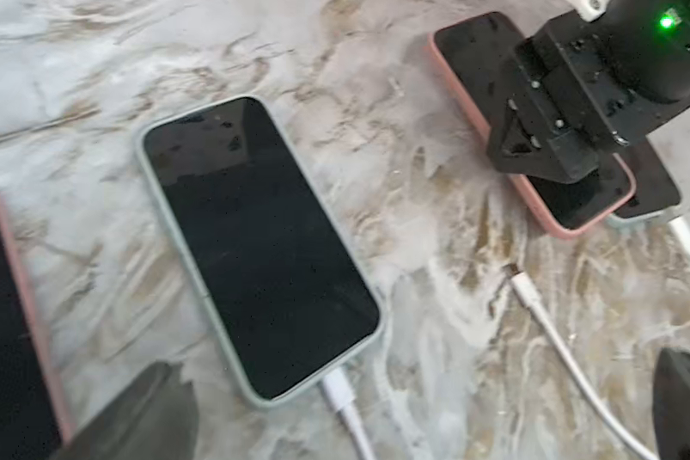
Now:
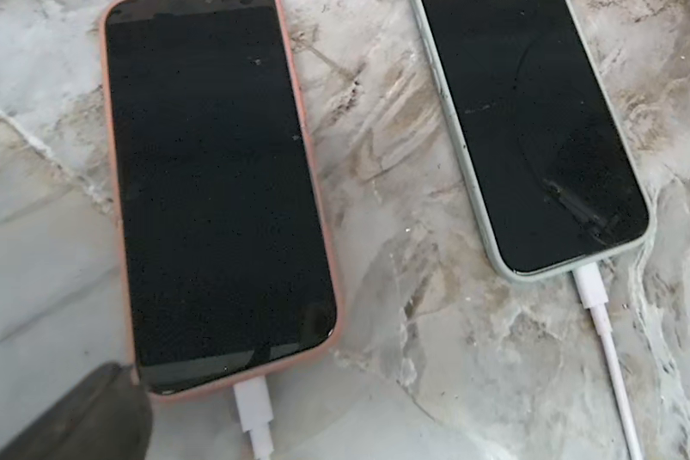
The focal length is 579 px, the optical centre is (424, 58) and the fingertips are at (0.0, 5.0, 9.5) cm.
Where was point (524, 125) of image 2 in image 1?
[261, 263]
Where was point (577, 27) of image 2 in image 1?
[301, 167]
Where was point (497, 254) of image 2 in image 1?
[248, 389]
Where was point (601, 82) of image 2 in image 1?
[329, 209]
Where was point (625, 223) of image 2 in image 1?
[363, 324]
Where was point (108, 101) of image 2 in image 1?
out of view
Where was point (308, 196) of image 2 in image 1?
[39, 394]
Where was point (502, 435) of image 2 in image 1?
out of view
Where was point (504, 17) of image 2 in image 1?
[234, 173]
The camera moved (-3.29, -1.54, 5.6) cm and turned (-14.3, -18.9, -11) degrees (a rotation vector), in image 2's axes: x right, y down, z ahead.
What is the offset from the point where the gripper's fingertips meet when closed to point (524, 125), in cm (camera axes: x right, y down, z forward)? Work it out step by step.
In image 1: (261, 263)
Lens distortion: small
Without the rotation = (261, 263) rotated by (14.3, 18.9, 11) degrees = (440, 91)
Shift in x = 440 - 524 = -84 px
Pixels from centre = 440 - 424 = 16 px
Depth = (focal length * move right - pixels from centre * move ahead) / shift = (579 * (-3.29) - 16 * 5.6) / (-84) = (-1904.91 - 89.6) / (-84) = -1994.51 / (-84) = 23.7 cm
Right of the camera = (x - centre x) * depth / focal length = (524 - 424) * 23.7 / 579 = 4.1 cm
Down from the camera = (y - centre y) * depth / focal length = (125 - 58) * 23.7 / 579 = 2.7 cm
Offset = (right, down, depth) - fingertips = (4.1, 2.7, 23.7) - (0.0, 5.0, 9.5) = (4.1, -2.3, 14.2) cm
Between the fingers? no
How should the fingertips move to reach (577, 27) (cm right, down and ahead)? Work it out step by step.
In image 1: (301, 167)
Lens distortion: small
Without the rotation = (301, 167) rotated by (14.3, 18.9, 11) degrees = (490, 14)
Shift in x = 490 - 577 = -87 px
Pixels from centre = 490 - 424 = 66 px
Depth = (focal length * move right - pixels from centre * move ahead) / shift = (579 * (-3.29) - 66 * 5.6) / (-87) = (-1904.91 - 369.6) / (-87) = -2274.51 / (-87) = 26.1 cm
Right of the camera = (x - centre x) * depth / focal length = (577 - 424) * 26.1 / 579 = 6.9 cm
Down from the camera = (y - centre y) * depth / focal length = (27 - 58) * 26.1 / 579 = -1.4 cm
Offset = (right, down, depth) - fingertips = (6.9, -1.4, 26.1) - (0.0, 5.0, 9.5) = (6.9, -6.4, 16.6) cm
Between the fingers? no
